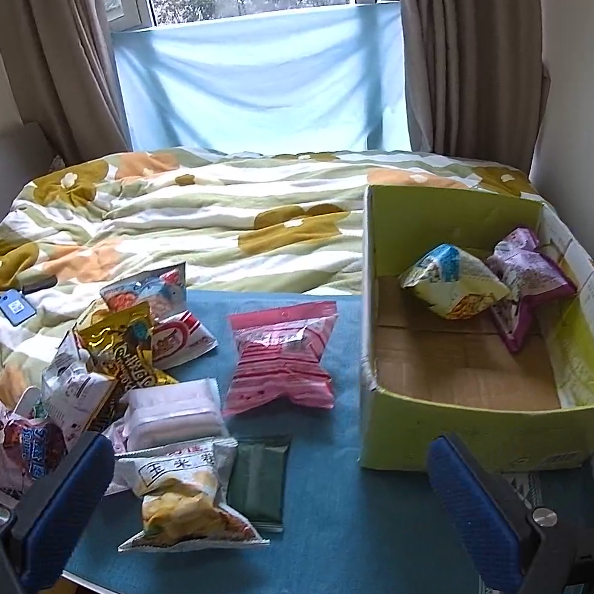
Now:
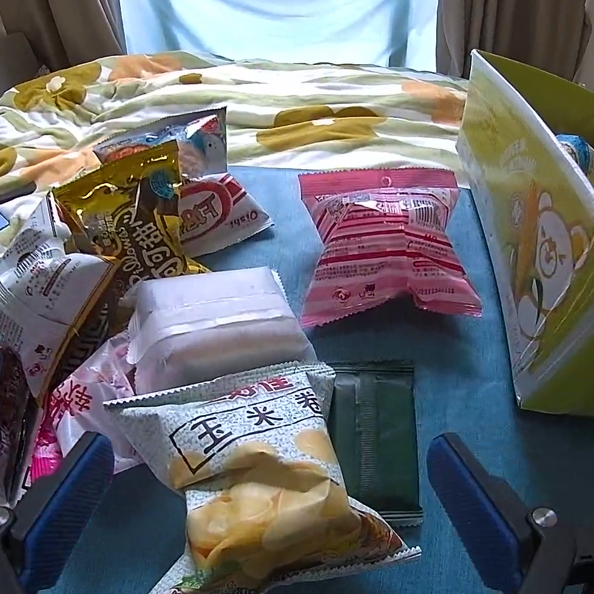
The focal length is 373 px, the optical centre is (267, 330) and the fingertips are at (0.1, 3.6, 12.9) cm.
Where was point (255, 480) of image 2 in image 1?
[172, 491]
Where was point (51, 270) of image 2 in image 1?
[79, 383]
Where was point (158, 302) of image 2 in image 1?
[139, 403]
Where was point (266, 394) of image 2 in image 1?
[187, 453]
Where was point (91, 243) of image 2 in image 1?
[101, 365]
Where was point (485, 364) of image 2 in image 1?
[343, 436]
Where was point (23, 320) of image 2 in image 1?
[64, 410]
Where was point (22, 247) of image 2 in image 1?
[60, 363]
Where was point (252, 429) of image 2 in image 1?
[174, 469]
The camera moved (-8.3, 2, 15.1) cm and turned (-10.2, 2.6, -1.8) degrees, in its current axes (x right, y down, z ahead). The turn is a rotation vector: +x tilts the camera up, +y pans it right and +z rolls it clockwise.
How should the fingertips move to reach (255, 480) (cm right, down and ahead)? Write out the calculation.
Same point in image 1: (172, 491)
Lens distortion: too large to triangulate
Depth ≈ 12.2 cm
Right of the camera ≈ -0.4 cm
Down from the camera ≈ 5.2 cm
From the fingertips = (right, down, depth) - fingertips = (-0.4, 5.2, 12.2) - (0.1, 3.6, 12.9) = (-0.5, 1.6, -0.7) cm
Between the fingers? maybe
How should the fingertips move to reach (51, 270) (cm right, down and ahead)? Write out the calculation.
Same point in image 1: (79, 383)
Lens distortion: too large to triangulate
Depth ≈ 17.3 cm
Right of the camera ≈ -11.6 cm
Down from the camera ≈ -3.2 cm
From the fingertips = (right, down, depth) - fingertips = (-11.6, -3.2, 17.3) - (0.1, 3.6, 12.9) = (-11.7, -6.8, 4.4) cm
Between the fingers? no
